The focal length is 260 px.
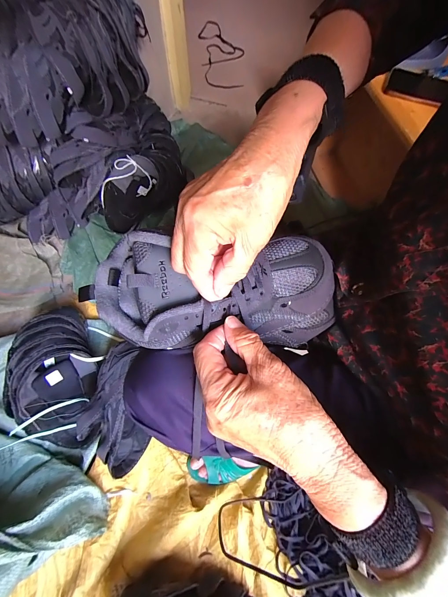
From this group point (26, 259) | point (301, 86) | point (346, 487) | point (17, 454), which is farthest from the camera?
point (26, 259)

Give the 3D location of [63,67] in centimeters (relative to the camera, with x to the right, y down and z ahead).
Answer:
(-29.1, -41.9, 47.4)

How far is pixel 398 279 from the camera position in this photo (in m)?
0.199

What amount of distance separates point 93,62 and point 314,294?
67.0cm

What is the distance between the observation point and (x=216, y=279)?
0.712ft

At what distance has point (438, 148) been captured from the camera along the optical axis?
0.637 feet

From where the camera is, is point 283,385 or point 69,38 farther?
point 69,38

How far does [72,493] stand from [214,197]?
637 mm

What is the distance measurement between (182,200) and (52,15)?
63.6cm

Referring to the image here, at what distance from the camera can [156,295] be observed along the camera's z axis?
23.2cm

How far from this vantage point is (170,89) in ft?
3.400

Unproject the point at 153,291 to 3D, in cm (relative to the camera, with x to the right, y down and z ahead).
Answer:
(-6.2, -0.6, 23.2)

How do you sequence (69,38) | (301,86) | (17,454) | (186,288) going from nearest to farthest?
(301,86) < (186,288) < (69,38) < (17,454)

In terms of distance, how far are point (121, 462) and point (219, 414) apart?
21.08 inches

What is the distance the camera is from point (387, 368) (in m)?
0.221

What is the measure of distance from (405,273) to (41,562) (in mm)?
751

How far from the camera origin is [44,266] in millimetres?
784

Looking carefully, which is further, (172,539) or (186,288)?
(172,539)

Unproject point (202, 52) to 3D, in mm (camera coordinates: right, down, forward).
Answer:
(-102, -1173, 1248)

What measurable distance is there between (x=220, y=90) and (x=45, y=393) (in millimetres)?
1327

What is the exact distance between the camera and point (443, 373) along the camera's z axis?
0.178 meters

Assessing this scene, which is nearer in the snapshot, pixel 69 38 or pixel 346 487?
pixel 346 487

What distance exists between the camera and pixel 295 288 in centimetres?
25.9
